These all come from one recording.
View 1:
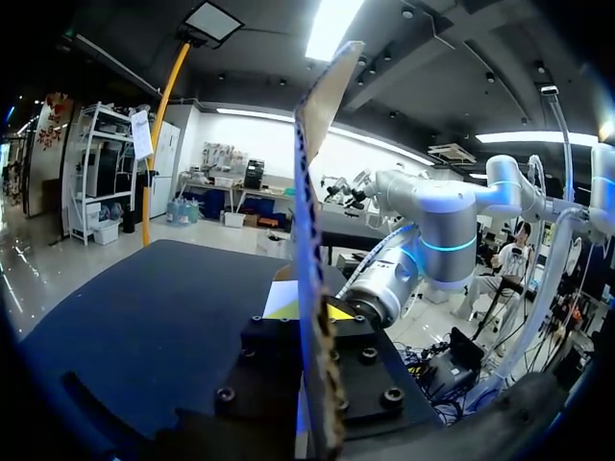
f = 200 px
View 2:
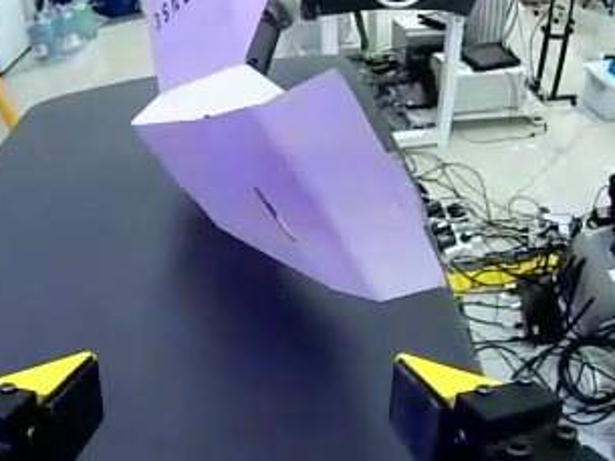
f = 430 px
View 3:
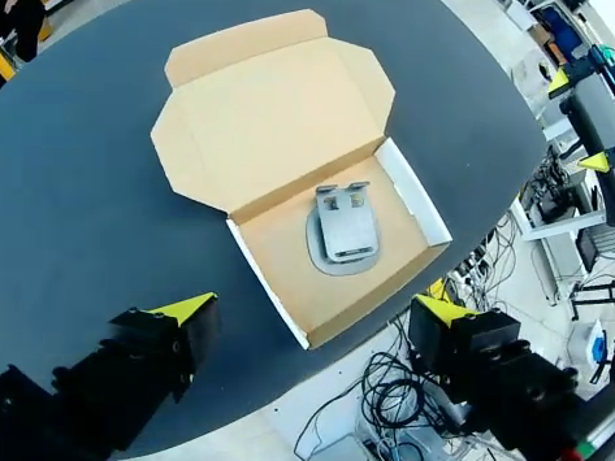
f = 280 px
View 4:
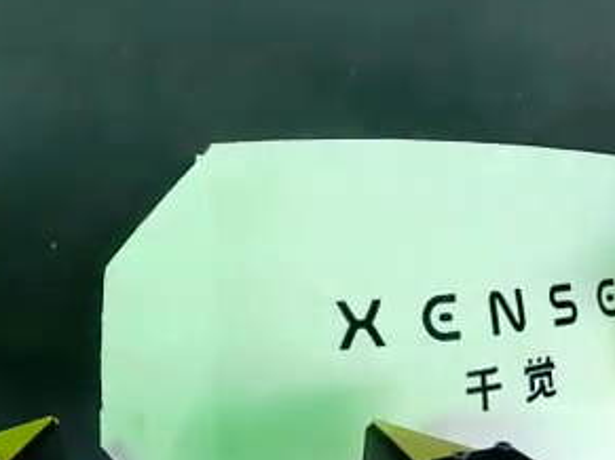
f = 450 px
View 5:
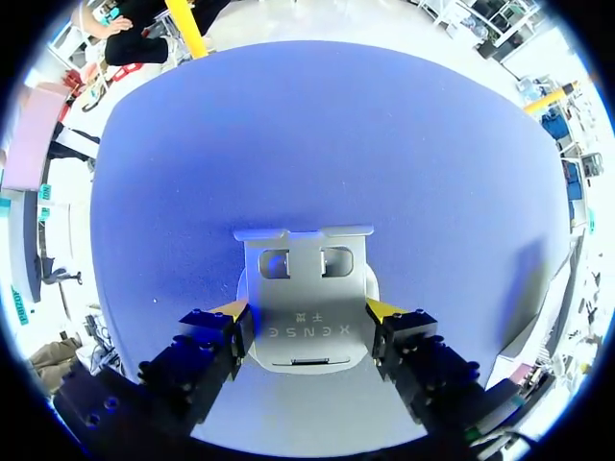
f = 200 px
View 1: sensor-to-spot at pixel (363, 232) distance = 1.55 metres.
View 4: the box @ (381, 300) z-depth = 0.14 metres.
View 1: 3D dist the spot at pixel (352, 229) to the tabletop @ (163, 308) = 1.38 metres.
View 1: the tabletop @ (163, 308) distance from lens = 0.29 metres.
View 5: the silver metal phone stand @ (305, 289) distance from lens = 0.09 metres.
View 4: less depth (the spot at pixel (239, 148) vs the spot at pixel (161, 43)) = The spot at pixel (239, 148).
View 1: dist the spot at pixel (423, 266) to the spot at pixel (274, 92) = 4.78 metres.
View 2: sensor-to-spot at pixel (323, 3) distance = 1.23 metres.
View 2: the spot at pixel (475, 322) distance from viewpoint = 1.10 metres.
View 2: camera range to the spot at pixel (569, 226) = 1.38 metres.
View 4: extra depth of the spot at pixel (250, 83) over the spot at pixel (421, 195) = 0.03 metres.
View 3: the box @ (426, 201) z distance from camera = 0.28 metres.
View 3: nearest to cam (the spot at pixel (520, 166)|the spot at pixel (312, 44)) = The spot at pixel (312, 44).
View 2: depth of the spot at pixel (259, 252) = 0.43 metres.
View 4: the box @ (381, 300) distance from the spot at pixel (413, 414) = 0.04 metres.
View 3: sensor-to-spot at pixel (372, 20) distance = 0.37 metres.
